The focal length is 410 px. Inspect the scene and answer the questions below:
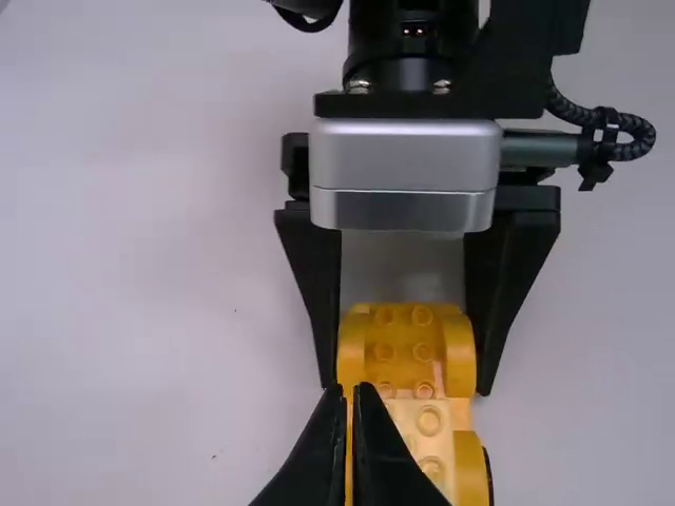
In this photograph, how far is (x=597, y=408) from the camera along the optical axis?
6.90 inches

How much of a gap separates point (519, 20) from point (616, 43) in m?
0.235

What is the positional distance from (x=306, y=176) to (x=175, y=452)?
14.1 cm

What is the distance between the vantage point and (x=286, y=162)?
0.503 ft

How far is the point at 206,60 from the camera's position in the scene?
13.01 inches

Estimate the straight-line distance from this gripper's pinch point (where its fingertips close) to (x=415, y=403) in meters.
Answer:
0.066

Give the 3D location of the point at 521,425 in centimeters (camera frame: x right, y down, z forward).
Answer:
(7.5, 7.2, 17.6)

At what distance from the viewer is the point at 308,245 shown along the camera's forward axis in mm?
154

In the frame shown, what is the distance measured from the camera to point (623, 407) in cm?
17.4

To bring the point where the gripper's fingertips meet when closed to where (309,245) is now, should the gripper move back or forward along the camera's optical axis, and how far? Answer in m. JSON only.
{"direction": "forward", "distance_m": 0.059}

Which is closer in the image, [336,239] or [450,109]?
[450,109]

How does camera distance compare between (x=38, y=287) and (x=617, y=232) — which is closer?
(x=617, y=232)

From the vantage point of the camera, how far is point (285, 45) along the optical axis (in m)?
0.325

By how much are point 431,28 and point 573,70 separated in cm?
18.6

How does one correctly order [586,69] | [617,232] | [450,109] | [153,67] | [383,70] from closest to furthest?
1. [450,109]
2. [383,70]
3. [617,232]
4. [586,69]
5. [153,67]

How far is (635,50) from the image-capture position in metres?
0.274

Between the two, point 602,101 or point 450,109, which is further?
point 602,101

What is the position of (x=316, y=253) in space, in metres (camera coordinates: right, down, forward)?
(-0.011, -0.001, 0.155)

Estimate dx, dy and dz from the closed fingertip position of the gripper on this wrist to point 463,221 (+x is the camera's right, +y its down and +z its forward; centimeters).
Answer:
(3.3, -4.4, 2.2)

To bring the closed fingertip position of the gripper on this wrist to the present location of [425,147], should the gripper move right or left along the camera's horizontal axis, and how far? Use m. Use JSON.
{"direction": "right", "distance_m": 0.021}

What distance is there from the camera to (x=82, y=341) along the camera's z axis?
0.223 metres

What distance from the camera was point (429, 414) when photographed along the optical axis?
151 millimetres

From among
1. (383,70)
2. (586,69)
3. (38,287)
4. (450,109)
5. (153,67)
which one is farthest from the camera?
(153,67)

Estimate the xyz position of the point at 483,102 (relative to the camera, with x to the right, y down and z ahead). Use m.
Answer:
(0.037, -0.042, 0.111)

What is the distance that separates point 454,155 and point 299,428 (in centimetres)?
14.0

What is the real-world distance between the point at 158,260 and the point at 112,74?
0.664 feet

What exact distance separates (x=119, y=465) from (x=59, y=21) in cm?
42.0
